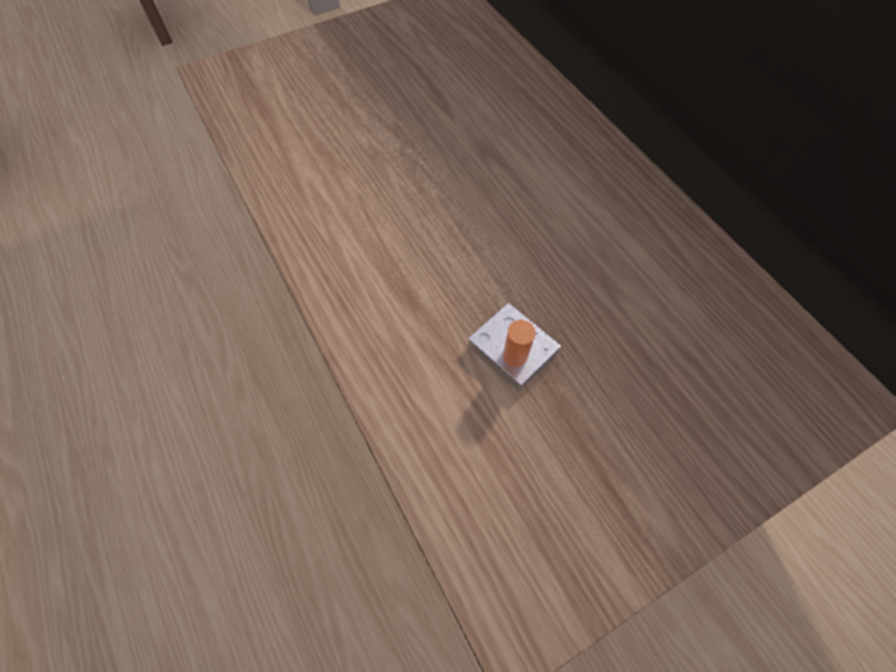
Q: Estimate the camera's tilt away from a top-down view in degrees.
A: approx. 28°
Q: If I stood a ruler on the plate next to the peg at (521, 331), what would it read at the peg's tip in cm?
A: approx. 7.0cm
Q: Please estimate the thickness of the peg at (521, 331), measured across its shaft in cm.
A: approx. 3.7cm
